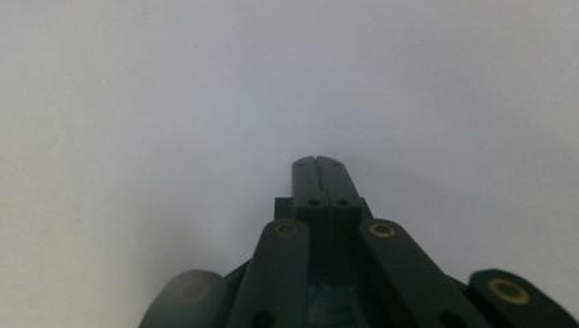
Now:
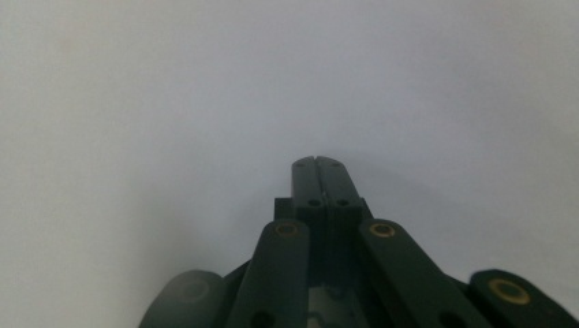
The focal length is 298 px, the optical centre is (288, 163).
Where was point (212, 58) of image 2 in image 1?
[51, 295]
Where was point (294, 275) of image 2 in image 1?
on the gripper
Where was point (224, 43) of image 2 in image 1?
[64, 275]
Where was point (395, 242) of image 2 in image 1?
on the gripper
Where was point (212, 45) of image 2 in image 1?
[51, 279]
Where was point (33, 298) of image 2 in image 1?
out of view
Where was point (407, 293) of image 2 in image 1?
on the gripper
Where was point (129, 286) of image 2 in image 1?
out of view
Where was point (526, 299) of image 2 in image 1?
on the gripper
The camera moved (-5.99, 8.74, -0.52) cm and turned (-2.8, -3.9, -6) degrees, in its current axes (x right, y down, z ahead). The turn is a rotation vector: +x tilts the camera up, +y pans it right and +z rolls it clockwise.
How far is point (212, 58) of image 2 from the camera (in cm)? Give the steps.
In image 1: (51, 295)
Lens distortion: small
With the camera's turn undone = (51, 295) rotated by (2.8, 3.9, 6) degrees = (75, 249)
Parallax in y = 249 - 58 = 191 px
Pixels from centre = 249 - 163 = 86 px
Depth = (focal length * move down - pixels from centre * move ahead) / parallax = (298 * 8.74 - 86 * (-0.52)) / 191 = (2604.52 - (-44.72)) / 191 = 2649.24 / 191 = 13.9 cm
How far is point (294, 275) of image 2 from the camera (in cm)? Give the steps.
In image 1: it moves with the camera, so can't triangulate
Estimated depth: about 5.3 cm
